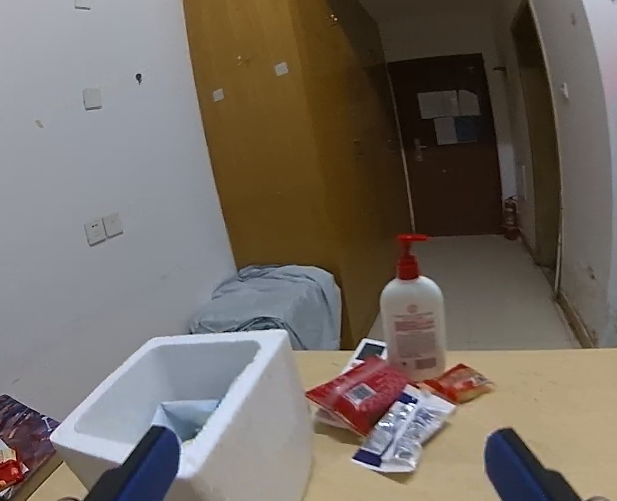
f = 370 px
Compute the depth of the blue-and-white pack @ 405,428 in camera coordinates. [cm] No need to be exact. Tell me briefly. The blue-and-white pack @ 405,428 has a depth from the camera of 35 centimetres.
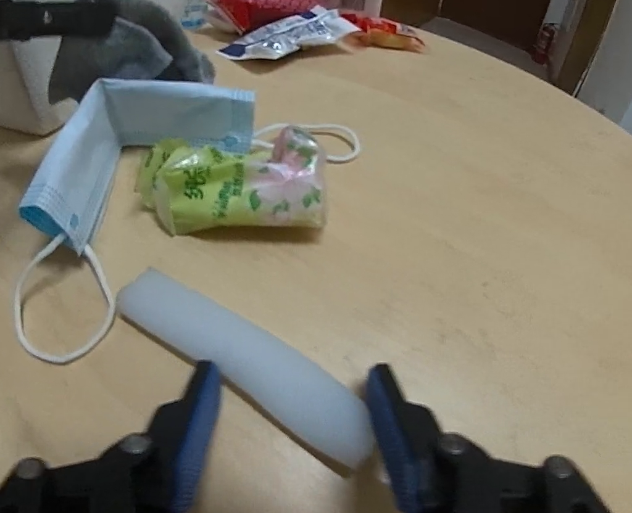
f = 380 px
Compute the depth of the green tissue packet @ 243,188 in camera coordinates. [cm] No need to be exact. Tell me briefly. The green tissue packet @ 243,188 has a depth from the camera of 15 centimetres.
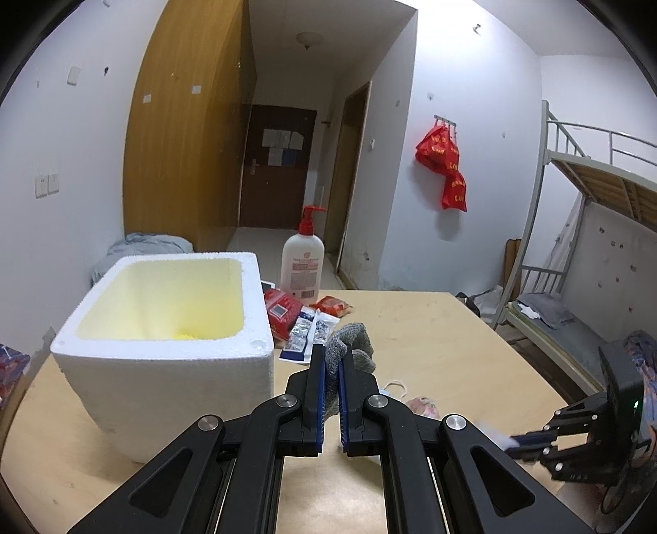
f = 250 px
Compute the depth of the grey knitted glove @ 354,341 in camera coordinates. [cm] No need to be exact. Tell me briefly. The grey knitted glove @ 354,341 has a depth from the camera of 13 centimetres.
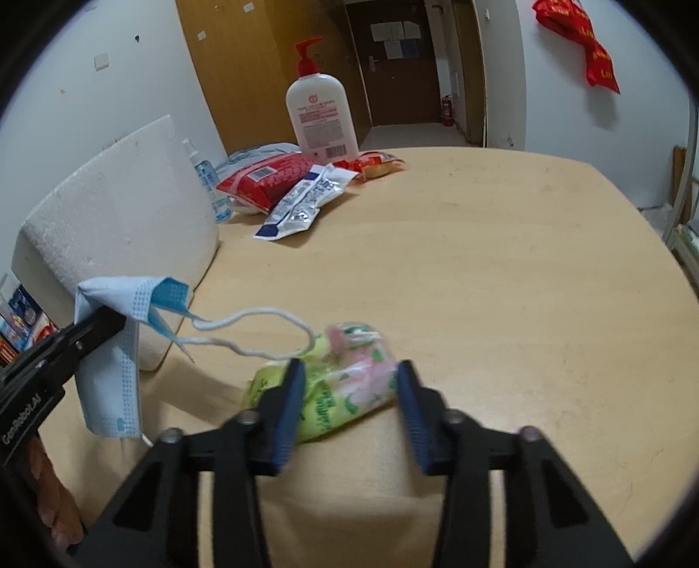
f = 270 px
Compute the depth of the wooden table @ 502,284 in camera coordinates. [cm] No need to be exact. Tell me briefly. The wooden table @ 502,284 has a depth from the camera of 16 centimetres.
